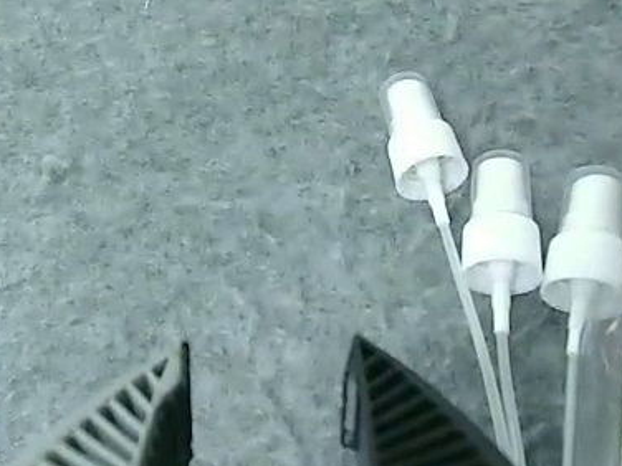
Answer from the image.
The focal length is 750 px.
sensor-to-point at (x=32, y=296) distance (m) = 0.262
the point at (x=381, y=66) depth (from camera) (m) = 0.298
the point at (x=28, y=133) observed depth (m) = 0.305
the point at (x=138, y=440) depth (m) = 0.100
